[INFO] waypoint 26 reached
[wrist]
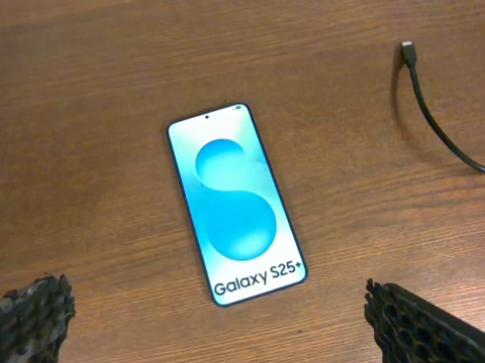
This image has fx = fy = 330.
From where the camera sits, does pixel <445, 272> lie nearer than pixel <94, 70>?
yes

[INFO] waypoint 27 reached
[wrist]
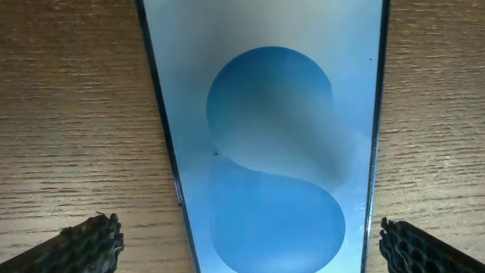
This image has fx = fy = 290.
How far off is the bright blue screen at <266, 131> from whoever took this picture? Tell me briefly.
About 103 mm.

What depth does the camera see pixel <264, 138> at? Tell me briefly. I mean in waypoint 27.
Its depth is about 104 mm.

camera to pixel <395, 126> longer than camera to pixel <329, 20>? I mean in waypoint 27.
yes

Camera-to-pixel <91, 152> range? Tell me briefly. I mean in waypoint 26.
That's 284 mm.

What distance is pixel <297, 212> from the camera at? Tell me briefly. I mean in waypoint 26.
272 mm.

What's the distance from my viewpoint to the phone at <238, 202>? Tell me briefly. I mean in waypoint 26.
I'd say 265 mm.

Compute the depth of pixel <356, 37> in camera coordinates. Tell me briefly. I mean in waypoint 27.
Depth: 92 mm.

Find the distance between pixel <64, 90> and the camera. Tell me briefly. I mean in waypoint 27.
106 mm or so.

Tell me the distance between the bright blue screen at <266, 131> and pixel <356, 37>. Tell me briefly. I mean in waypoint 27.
Best guess: 43 mm.

